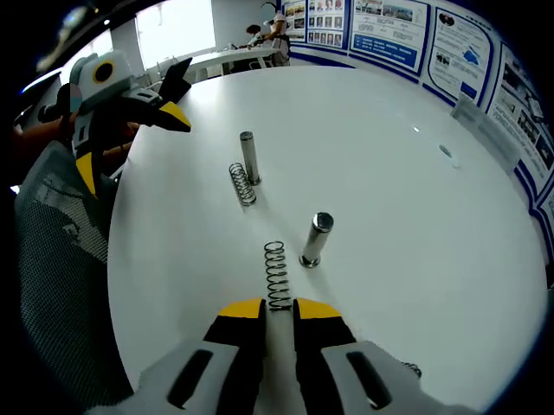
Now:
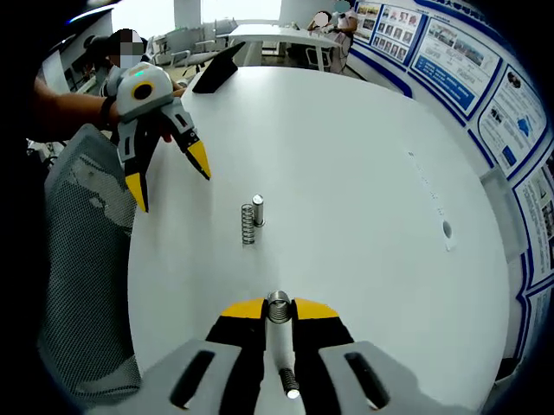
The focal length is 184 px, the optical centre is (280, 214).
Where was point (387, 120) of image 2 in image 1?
[345, 86]
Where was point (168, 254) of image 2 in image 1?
[150, 259]
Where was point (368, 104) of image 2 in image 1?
[322, 79]
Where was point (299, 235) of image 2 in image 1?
[305, 185]
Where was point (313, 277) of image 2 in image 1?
[344, 223]
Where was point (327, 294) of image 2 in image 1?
[370, 237]
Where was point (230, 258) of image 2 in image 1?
[229, 234]
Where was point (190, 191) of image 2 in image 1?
[166, 185]
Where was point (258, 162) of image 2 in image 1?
[233, 139]
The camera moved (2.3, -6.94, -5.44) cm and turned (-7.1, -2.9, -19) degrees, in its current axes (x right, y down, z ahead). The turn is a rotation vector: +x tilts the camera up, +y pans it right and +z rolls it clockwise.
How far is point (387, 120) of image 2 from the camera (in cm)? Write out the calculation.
In image 1: (345, 86)
Lens distortion: too large to triangulate
Depth by eye ≈ 42.2 cm
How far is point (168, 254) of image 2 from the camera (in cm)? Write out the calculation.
In image 1: (150, 259)
Lens distortion: too large to triangulate
Depth by eye ≈ 20.5 cm
